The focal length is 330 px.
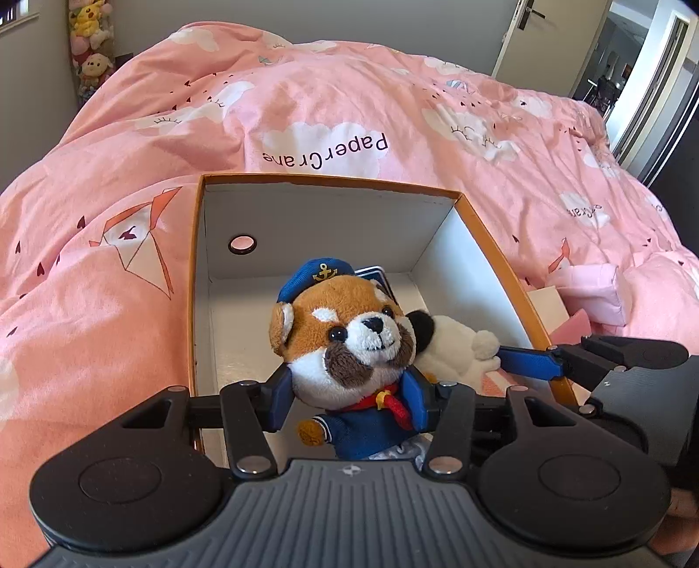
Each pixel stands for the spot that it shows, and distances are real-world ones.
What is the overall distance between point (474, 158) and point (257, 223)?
39.5 centimetres

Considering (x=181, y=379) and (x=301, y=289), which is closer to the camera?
(x=301, y=289)

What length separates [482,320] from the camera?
0.257 metres

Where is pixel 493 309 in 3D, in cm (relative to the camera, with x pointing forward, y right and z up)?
(24.3, 11.4, -1.3)

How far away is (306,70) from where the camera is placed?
44.8cm

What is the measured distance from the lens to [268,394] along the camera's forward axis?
10.8cm

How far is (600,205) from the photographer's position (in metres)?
0.557

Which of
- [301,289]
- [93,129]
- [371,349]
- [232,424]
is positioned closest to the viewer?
[232,424]

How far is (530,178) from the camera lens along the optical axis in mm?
521

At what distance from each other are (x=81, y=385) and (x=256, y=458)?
6.33 inches

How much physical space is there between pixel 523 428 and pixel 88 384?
0.215 metres

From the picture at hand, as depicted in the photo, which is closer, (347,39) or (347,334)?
(347,334)

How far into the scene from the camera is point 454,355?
0.650ft

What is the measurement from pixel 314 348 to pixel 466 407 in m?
0.071

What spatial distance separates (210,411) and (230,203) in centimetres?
17.1

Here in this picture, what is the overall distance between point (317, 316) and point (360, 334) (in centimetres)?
2.1

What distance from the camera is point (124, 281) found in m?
0.208

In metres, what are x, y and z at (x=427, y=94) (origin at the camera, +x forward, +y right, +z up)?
(0.567, 0.155, 0.406)

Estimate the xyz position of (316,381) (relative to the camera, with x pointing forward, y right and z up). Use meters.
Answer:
(0.134, -0.015, -0.037)

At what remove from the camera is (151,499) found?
4.1cm

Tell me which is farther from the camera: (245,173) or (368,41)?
(368,41)

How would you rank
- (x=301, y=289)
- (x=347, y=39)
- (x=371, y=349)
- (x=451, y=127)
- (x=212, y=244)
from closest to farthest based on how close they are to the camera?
(x=371, y=349) < (x=301, y=289) < (x=212, y=244) < (x=451, y=127) < (x=347, y=39)

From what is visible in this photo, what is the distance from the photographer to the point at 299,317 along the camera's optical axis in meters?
0.147
